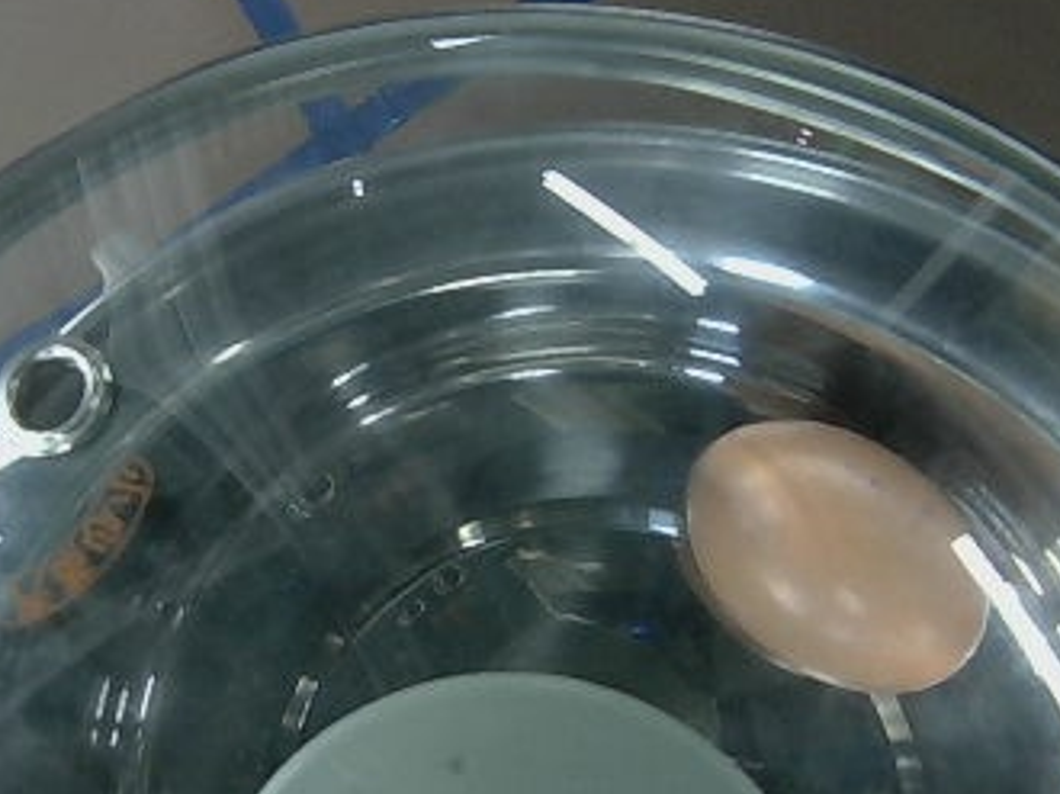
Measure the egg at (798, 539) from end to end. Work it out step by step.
Real span: about 5.5 cm
Edges: (688, 484), (982, 631)
Span in pixels = sqrt((982 - 688)^2 + (631 - 484)^2) = 329 px
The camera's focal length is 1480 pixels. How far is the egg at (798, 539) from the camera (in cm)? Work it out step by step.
Distance = focal length * real span / span in pixels = 1480 * 5.5 / 329 = 24.7 cm
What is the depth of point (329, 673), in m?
0.295
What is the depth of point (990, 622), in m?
0.250
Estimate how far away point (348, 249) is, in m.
0.226
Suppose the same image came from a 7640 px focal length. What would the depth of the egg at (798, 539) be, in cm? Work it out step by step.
Distance = focal length * real span / span in pixels = 7640 * 5.5 / 329 = 127.7 cm
